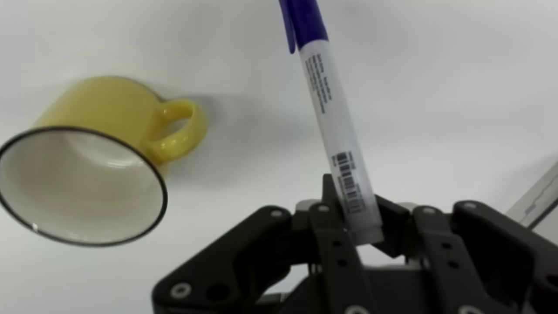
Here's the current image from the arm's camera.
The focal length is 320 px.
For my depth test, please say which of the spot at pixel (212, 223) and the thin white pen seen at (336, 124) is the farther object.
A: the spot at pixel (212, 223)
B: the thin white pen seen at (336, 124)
A: the spot at pixel (212, 223)
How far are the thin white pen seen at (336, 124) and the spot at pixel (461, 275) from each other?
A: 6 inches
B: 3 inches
B: 3 inches
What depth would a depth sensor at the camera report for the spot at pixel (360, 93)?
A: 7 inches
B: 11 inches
B: 11 inches
